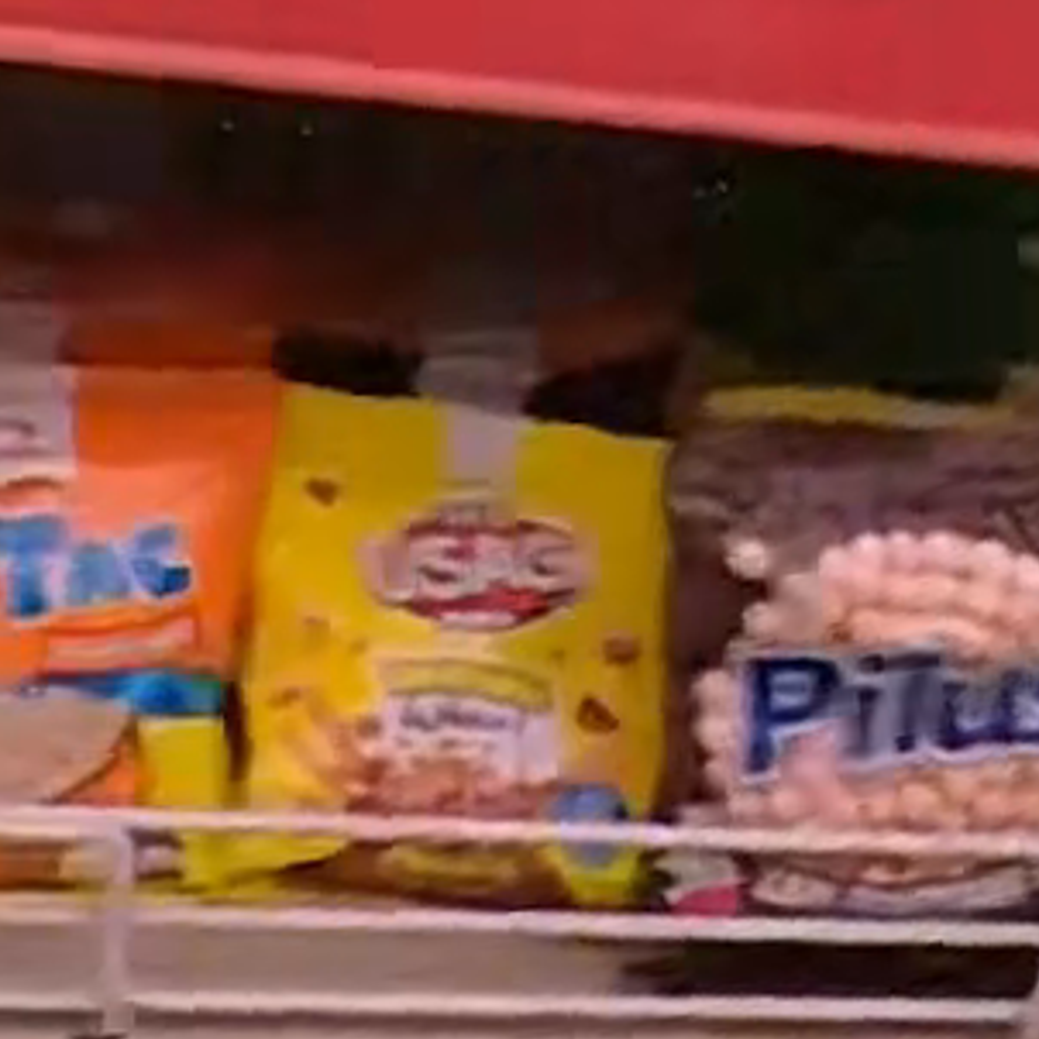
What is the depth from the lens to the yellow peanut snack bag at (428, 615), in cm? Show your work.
Opposite edges: (451, 404), (451, 894)
Real span across the view ≈ 9.6 cm
Span in the image = 894 - 404 = 490 px
Focal length ≈ 2230 px
Depth = focal length × real span / span in the image = 2230 × 9.6 / 490 = 43.7 cm
